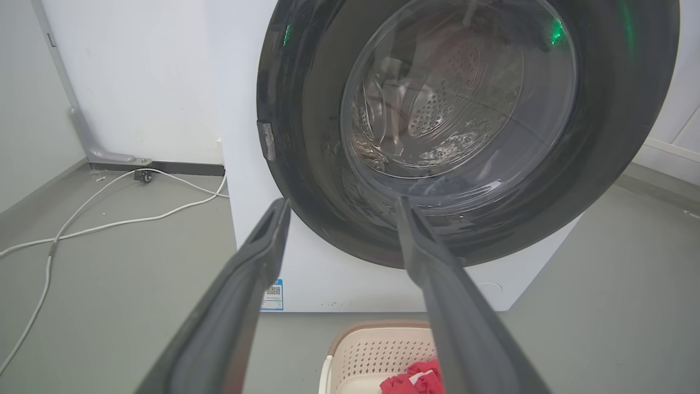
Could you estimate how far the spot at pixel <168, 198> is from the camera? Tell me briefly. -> From the lens, the spot at pixel <168, 198> is about 96.4 cm away.
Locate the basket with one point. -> <378, 353>
